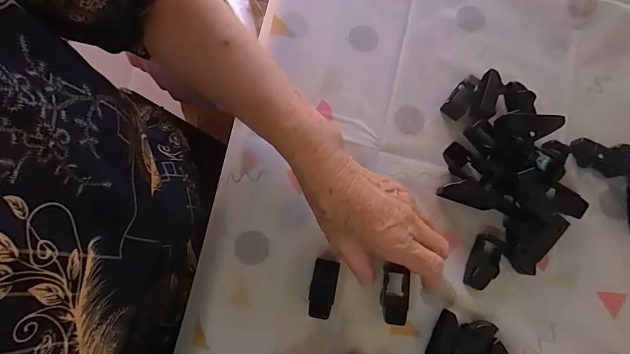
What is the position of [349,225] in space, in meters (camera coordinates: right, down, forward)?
(0.027, 0.039, 0.282)

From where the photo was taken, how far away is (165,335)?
1.265ft

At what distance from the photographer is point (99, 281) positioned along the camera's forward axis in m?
0.26

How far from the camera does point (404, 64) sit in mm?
383

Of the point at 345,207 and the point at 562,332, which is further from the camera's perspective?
the point at 562,332

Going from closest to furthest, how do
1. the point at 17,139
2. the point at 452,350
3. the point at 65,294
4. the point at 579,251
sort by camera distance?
the point at 17,139
the point at 65,294
the point at 452,350
the point at 579,251

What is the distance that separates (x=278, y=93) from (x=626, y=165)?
353mm

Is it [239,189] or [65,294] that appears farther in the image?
[239,189]

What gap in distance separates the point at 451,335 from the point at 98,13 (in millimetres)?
378

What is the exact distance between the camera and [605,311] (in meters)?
0.34

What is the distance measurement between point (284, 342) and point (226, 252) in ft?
0.34

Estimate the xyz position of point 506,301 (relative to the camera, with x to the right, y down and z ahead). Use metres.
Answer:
(0.179, 0.117, 0.333)

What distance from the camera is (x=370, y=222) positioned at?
10.86 inches

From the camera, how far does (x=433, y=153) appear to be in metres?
0.36

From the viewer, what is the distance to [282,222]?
1.178ft

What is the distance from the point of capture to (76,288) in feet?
0.78

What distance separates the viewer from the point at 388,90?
1.230 feet

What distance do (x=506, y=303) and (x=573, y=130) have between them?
0.19 metres

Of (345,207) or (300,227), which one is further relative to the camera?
(300,227)

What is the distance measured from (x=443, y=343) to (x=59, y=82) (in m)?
0.35

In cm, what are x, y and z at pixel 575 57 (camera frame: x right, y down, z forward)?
(28.1, -12.9, 38.4)

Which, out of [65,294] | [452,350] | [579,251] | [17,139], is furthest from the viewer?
[579,251]

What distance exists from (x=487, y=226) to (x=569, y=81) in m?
0.18
